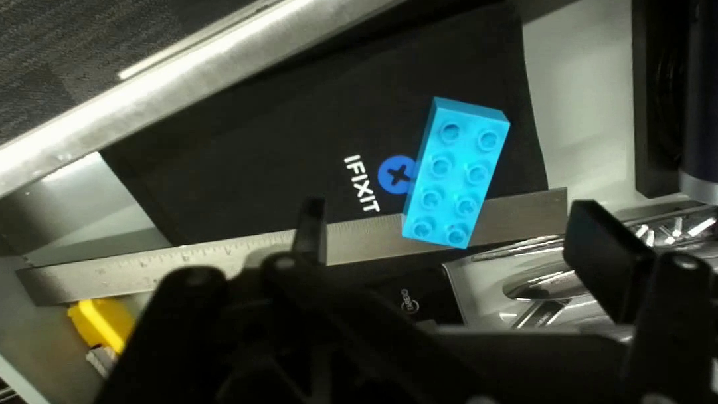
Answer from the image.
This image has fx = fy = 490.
larger camera distance the black pouch at (266, 137) or point (184, 1) = Point (184, 1)
more remote of point (528, 26) and point (335, 8) = Point (528, 26)
further back: point (662, 302) or point (32, 2) = Point (32, 2)
depth at point (85, 143) = 19.7 centimeters
depth reading for point (254, 320) = 11.4 centimeters
d(point (335, 8), the black pouch at (266, 137)) = 7.8 centimeters
3D dist point (254, 320) to point (32, 2) = 124.5 centimeters
